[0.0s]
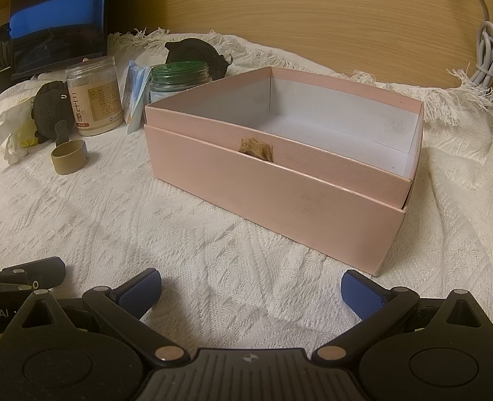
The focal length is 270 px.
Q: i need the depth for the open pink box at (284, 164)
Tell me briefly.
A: Around 5.3 in.
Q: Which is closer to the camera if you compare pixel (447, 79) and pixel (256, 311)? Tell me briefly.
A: Pixel (256, 311), by the look of it.
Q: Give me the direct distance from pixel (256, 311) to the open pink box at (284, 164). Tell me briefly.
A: ~2.9 in
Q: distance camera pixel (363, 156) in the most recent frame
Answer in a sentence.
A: It's roughly 9.9 in from the lens.
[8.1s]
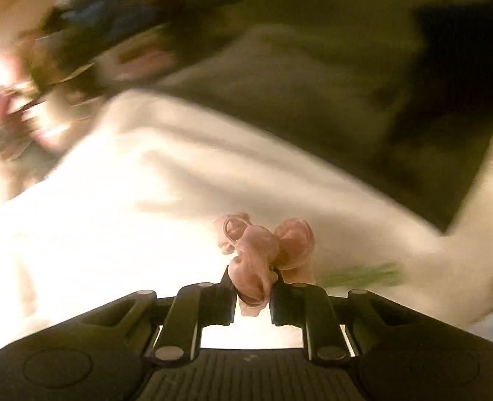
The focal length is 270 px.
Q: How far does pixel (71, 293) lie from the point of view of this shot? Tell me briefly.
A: Roughly 12.7 in.
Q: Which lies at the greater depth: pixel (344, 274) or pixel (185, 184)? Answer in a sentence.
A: That would be pixel (185, 184).
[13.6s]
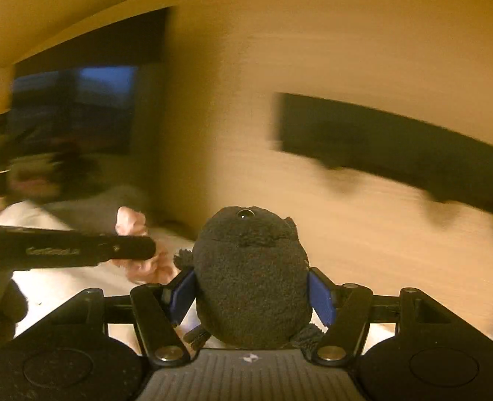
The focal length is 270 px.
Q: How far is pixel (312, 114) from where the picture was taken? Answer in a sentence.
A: The depth is 13.1 in.
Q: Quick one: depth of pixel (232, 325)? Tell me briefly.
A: About 4.1 in from the camera.
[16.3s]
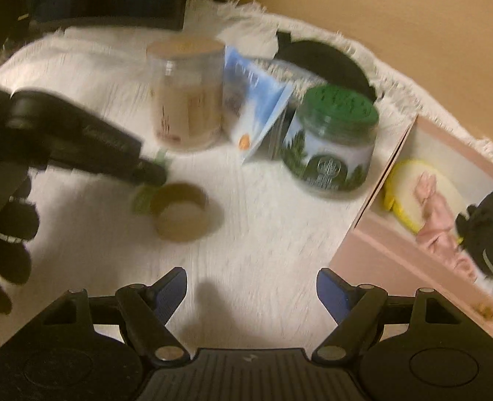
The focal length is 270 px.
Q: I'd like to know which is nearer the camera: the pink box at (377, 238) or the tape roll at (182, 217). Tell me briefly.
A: The pink box.
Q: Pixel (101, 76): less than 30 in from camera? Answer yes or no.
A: Yes.
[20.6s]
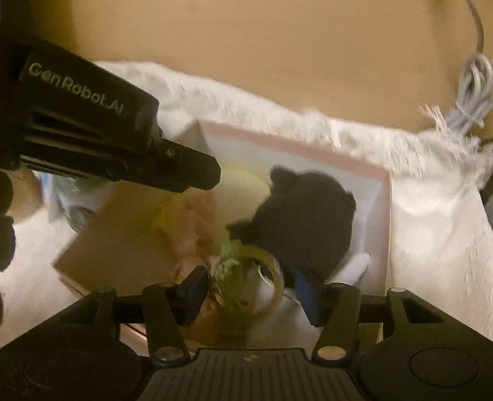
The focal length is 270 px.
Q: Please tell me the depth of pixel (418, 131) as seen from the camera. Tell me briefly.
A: Depth: 9.8 in.
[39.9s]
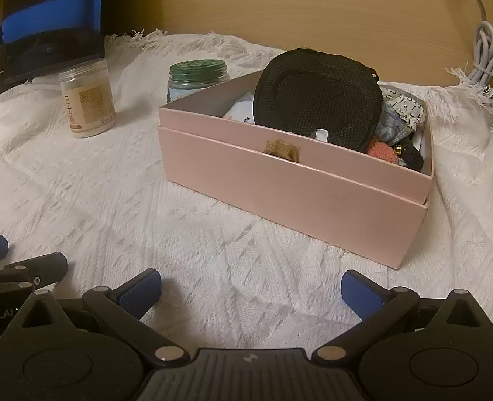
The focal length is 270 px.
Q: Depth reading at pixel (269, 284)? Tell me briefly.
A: Depth: 5.3 in.
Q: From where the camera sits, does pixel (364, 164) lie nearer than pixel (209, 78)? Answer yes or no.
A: Yes.
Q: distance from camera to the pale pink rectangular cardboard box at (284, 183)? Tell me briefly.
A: About 6.0 in.
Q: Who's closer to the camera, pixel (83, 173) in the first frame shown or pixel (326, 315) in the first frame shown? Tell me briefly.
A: Pixel (326, 315) in the first frame shown, it seems.
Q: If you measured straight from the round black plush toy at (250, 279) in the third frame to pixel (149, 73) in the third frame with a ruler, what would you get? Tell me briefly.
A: Roughly 14.1 in.
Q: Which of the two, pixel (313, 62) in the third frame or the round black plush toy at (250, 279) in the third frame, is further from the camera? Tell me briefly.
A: pixel (313, 62) in the third frame
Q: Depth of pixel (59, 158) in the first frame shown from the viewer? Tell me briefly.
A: About 8.7 in from the camera.
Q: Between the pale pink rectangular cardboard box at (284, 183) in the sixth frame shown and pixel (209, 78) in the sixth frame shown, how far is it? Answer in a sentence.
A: I'd say 6.1 in.
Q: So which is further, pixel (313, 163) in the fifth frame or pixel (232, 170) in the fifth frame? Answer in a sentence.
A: Pixel (232, 170) in the fifth frame is more distant.
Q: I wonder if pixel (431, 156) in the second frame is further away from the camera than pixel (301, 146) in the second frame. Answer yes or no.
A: No.
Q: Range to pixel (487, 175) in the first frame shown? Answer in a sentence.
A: It's 7.8 in away.
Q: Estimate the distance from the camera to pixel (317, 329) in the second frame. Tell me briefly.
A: 2.5 in.
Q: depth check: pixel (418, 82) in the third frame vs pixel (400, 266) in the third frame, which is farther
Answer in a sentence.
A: The farther one is pixel (400, 266) in the third frame.
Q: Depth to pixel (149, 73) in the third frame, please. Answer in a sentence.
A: The camera is 13.9 in from pixel (149, 73) in the third frame.
